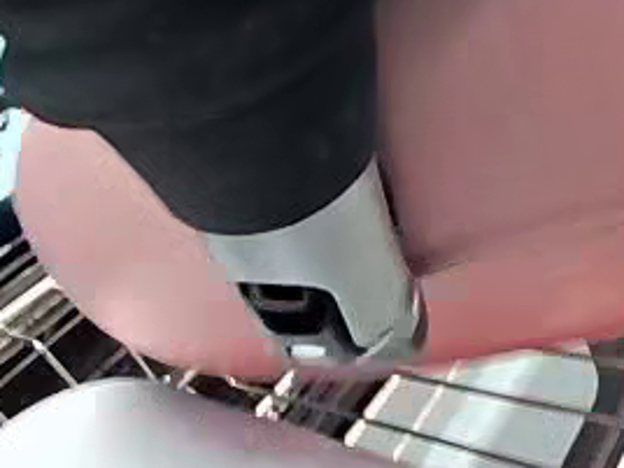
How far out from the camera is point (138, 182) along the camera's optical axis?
11.1 cm

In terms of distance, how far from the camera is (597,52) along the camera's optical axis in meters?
0.081

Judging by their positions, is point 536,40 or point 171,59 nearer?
point 171,59

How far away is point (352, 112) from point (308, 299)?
27 millimetres

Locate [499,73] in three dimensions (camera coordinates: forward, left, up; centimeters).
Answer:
(8.3, -2.2, 1.9)

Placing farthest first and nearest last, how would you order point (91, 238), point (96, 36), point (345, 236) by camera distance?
point (91, 238) → point (345, 236) → point (96, 36)

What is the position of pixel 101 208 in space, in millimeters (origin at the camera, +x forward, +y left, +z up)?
(122, 35, 4)

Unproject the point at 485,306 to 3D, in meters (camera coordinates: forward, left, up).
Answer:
(0.111, -0.028, -0.012)

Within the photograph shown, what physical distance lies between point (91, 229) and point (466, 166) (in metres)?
0.067

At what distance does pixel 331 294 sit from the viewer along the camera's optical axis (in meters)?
0.083

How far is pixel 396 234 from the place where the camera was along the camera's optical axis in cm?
8.8

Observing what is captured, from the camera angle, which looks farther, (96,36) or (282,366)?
(282,366)

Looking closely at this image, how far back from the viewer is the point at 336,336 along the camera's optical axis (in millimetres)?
91

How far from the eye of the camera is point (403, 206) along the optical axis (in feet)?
0.284

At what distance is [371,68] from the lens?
0.066m

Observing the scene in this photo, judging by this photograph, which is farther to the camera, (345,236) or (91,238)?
(91,238)

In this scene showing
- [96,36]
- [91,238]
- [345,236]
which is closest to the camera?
[96,36]

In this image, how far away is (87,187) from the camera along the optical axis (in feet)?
0.398

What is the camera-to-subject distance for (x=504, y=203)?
3.46 inches

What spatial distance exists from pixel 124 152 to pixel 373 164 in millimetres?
25

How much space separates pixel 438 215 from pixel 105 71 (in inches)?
2.00

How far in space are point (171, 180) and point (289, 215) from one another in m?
0.012

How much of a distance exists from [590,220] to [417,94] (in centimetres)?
2.8
